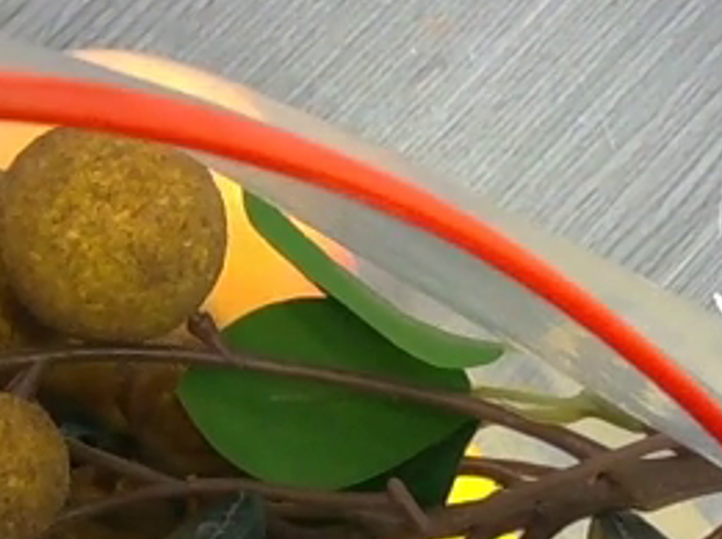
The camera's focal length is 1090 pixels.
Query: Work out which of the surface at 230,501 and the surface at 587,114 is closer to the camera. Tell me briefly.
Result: The surface at 230,501 is closest.
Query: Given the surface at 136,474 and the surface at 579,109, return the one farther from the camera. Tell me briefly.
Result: The surface at 579,109 is the more distant one.
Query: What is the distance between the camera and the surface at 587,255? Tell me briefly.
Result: That's 30 centimetres.
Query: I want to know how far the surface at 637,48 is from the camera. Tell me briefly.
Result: 33 centimetres, roughly.
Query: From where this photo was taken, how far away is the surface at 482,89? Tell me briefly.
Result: The depth is 32 centimetres.
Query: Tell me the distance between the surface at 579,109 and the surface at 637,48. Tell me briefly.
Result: 3 centimetres or so.
